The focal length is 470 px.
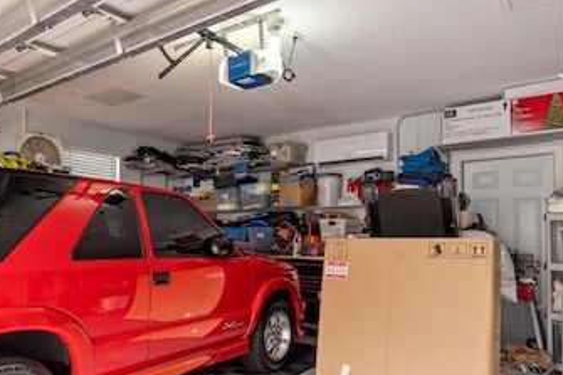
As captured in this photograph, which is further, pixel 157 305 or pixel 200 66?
pixel 200 66

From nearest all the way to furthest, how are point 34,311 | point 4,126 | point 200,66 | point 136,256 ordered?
1. point 34,311
2. point 136,256
3. point 200,66
4. point 4,126

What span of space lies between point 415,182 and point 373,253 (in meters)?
2.27

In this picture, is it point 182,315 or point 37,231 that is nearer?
point 37,231

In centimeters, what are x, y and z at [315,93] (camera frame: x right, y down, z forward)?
(30, -96, 519)

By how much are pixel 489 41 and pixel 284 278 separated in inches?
97.1

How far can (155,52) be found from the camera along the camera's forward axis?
12.5ft

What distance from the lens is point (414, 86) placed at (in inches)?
201

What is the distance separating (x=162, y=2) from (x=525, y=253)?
4.62 meters

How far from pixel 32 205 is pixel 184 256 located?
3.78 ft

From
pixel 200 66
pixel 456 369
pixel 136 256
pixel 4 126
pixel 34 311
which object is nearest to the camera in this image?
pixel 34 311

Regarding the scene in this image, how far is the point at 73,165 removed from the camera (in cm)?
592

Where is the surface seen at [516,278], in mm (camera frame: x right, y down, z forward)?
(2264, 937, 5118)

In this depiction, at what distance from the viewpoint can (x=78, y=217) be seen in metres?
2.32

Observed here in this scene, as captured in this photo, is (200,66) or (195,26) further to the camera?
(200,66)

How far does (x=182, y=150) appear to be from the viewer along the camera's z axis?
7.30 meters

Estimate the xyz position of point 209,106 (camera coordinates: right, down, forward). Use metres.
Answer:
(-0.86, -0.91, 5.40)

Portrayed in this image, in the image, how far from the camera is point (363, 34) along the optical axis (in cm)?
378

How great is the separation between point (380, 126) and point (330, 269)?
311cm

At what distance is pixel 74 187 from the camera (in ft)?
7.83

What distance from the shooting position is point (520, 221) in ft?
18.5

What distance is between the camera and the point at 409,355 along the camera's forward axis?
11.0ft

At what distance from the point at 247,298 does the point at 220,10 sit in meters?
2.14
